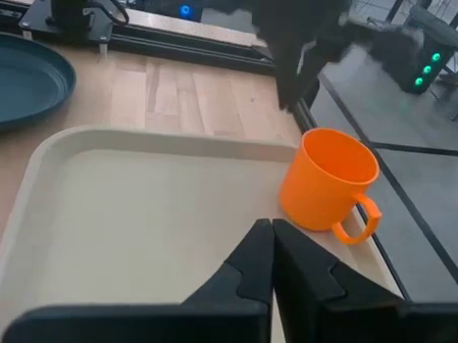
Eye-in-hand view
### If a pan meant to centre the tray located at (x=140, y=203) went the wrong way, which edge of the view would the tray located at (x=140, y=203) drift toward, left or right?
left

### Suppose a fan blew on the mug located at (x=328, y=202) from the side that faces the centre of the picture. Which way would it get pushed, left or right?
right

